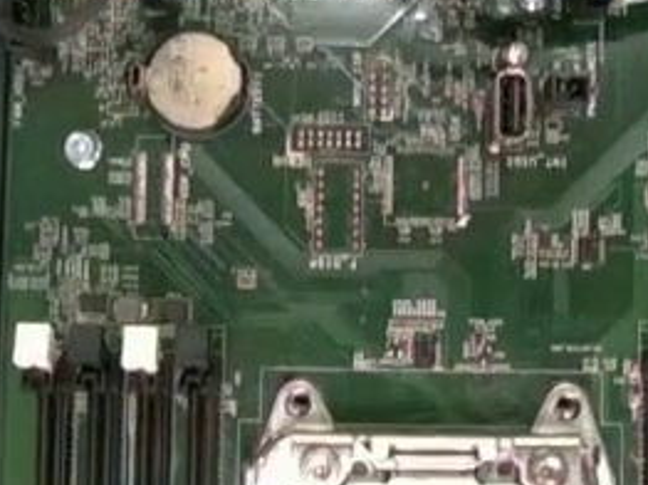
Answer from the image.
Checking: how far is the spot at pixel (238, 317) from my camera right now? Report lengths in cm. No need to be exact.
approximately 21 centimetres

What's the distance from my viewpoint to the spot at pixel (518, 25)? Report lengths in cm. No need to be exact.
approximately 21 centimetres

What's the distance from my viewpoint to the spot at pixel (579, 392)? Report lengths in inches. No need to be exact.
approximately 8 inches

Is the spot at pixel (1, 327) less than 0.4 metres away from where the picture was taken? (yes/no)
yes

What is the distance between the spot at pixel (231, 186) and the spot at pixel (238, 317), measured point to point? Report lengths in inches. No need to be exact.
approximately 1 inch

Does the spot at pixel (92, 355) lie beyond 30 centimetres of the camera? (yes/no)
no

